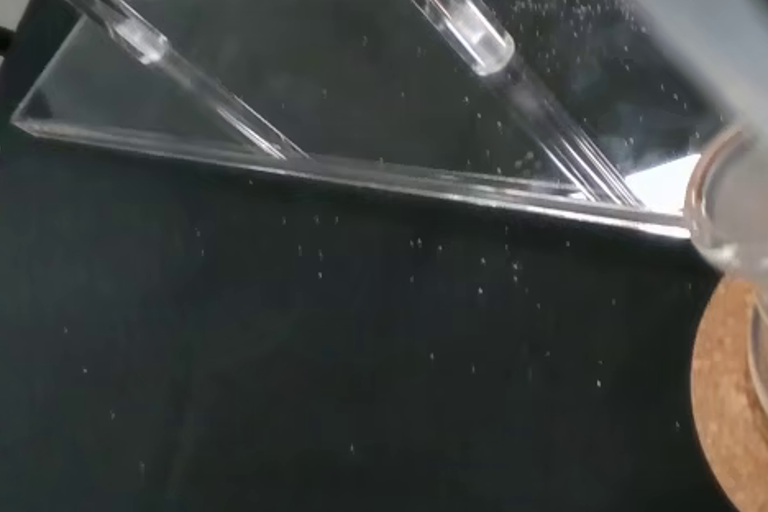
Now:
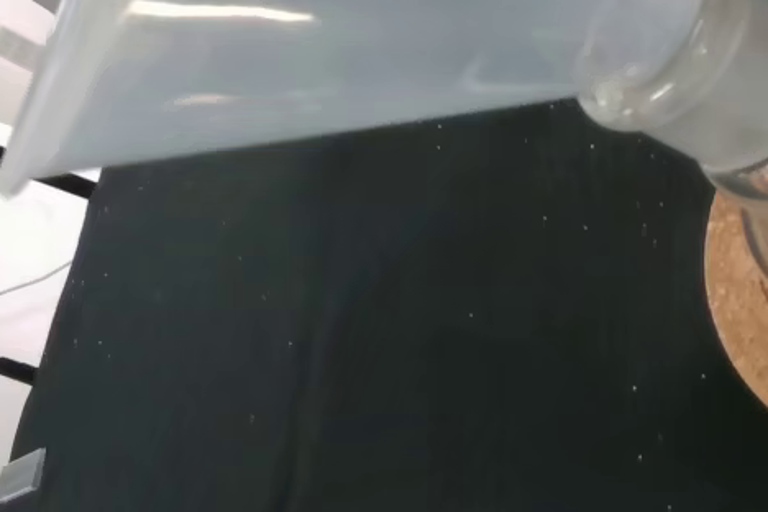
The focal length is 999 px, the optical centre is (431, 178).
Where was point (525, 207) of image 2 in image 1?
[453, 332]
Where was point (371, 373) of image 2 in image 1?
[277, 499]
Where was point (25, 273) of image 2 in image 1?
out of view
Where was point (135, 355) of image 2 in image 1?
out of view
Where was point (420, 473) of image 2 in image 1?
out of view
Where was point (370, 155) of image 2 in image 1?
[271, 269]
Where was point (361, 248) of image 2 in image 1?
[263, 365]
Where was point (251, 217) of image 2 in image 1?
[124, 326]
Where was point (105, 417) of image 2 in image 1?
out of view
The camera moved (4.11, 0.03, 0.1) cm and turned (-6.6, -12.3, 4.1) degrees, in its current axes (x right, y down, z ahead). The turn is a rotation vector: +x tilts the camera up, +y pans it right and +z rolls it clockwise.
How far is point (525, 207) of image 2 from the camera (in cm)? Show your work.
Match in image 1: (453, 332)
Lens distortion: small
Corrected for the turn = (453, 332) rotated by (6.6, 12.3, -4.1) degrees = (678, 208)
Parallax in x = 678 − 525 = 153 px
Pixels from centre = 678 − 431 = 247 px
Depth = (focal length × move right − pixels from centre × move ahead) ÷ parallax = (999 × 4.11 − 247 × 0.1) ÷ 153 = (4105.89 − 24.7) ÷ 153 = 4081.19 ÷ 153 = 26.7 cm
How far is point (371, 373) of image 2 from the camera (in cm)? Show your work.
Match in image 1: (277, 499)
Lens distortion: small
Corrected for the turn = (277, 499) rotated by (6.6, 12.3, -4.1) degrees = (513, 376)
Parallax in x = 513 − 371 = 142 px
Pixels from centre = 513 − 431 = 82 px
Depth = (focal length × move right − pixels from centre × move ahead) ÷ parallax = (999 × 4.11 − 82 × 0.1) ÷ 142 = (4105.89 − 8.2) ÷ 142 = 4097.69 ÷ 142 = 28.9 cm
